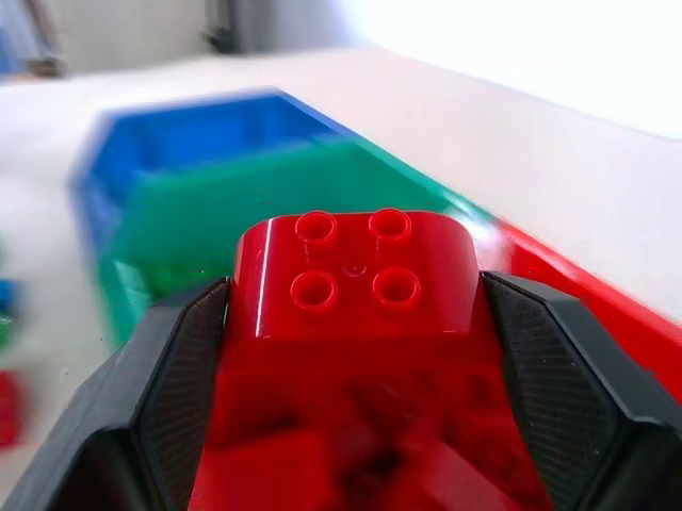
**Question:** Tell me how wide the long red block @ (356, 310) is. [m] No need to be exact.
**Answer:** 0.04 m

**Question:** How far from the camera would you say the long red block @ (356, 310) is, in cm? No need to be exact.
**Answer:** 9 cm

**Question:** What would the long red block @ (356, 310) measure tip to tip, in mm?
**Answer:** 55 mm

